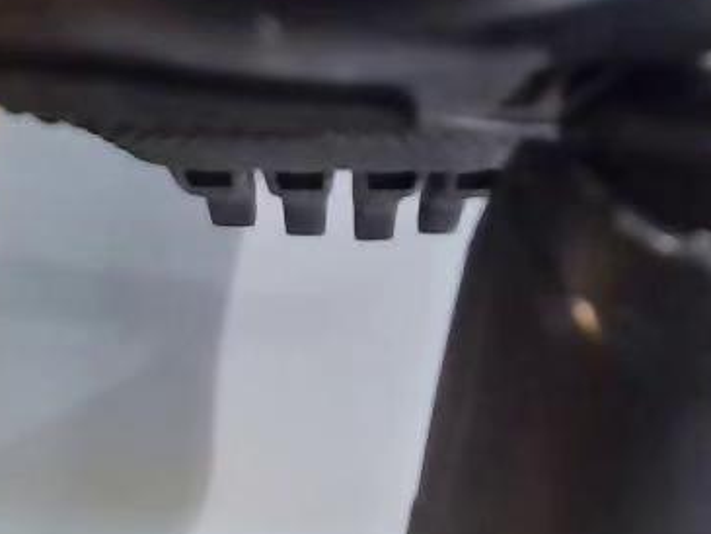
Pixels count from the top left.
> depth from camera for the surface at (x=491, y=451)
0.06 metres
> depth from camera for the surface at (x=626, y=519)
0.05 metres
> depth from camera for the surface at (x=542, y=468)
0.05 metres
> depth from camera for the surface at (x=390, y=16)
0.05 metres
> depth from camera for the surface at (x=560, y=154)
0.06 metres
